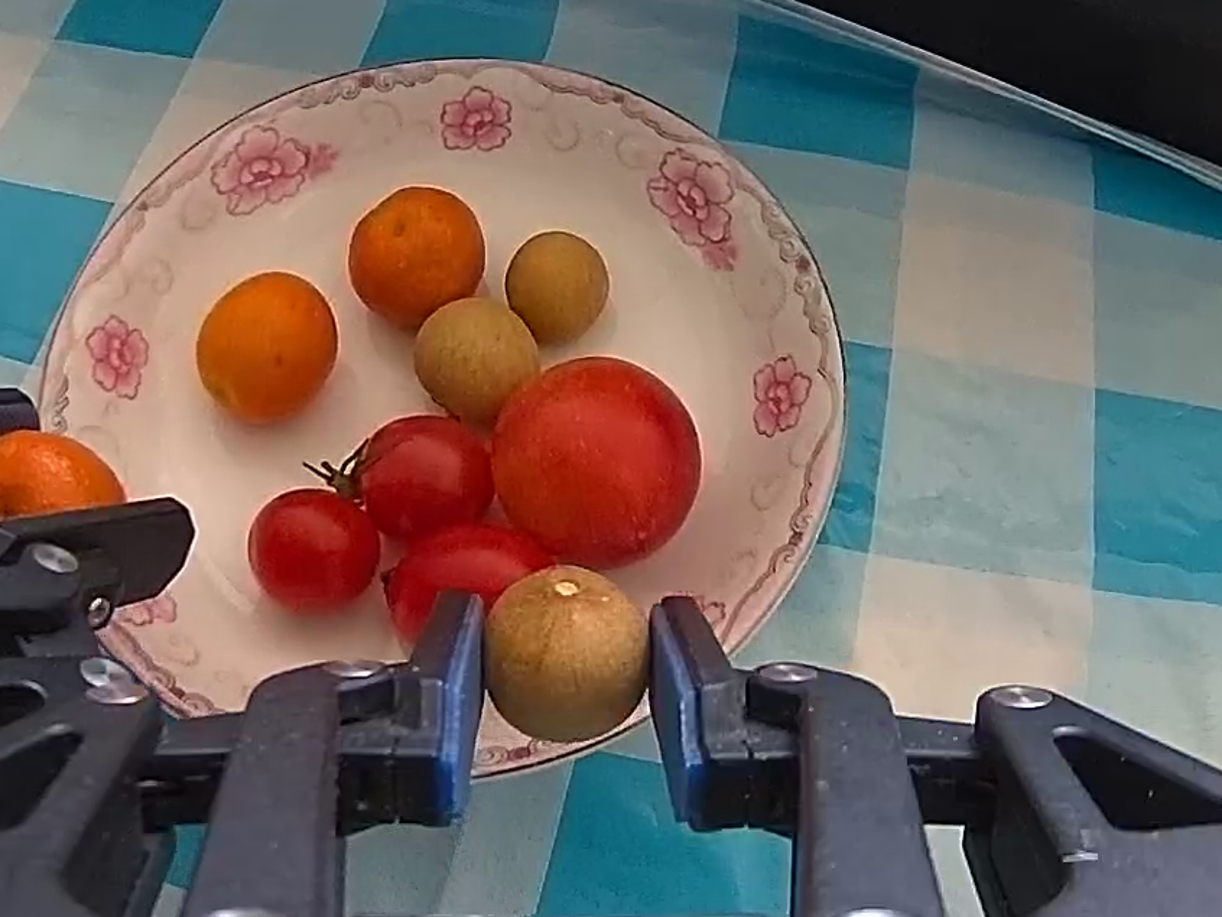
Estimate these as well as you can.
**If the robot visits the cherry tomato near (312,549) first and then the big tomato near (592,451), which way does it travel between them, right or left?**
right

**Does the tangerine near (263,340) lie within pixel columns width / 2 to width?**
no

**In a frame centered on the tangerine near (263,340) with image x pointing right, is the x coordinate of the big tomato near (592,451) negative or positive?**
positive

